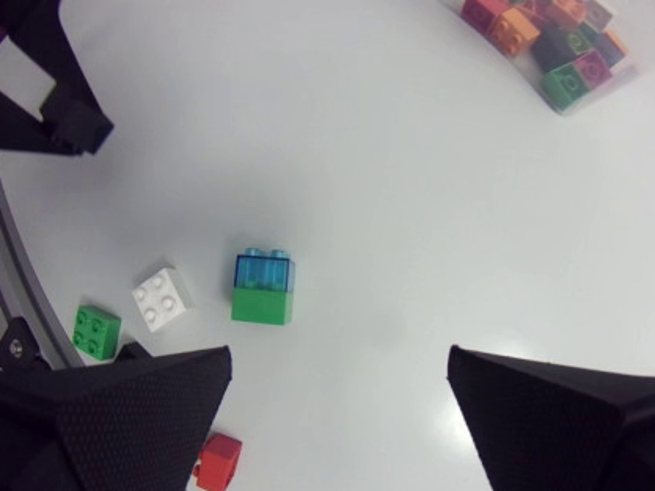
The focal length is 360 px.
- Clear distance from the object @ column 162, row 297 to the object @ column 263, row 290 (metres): 0.033
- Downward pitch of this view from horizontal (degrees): 83
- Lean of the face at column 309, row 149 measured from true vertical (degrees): 90
